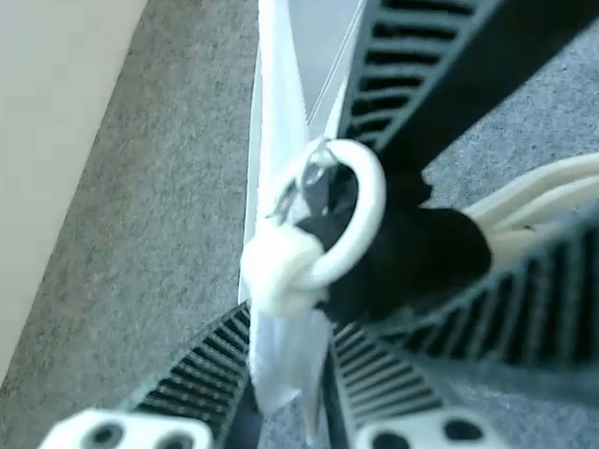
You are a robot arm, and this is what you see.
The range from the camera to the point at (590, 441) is 182 mm.
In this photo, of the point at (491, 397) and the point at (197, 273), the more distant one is the point at (197, 273).
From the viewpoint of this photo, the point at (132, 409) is 81 mm away.
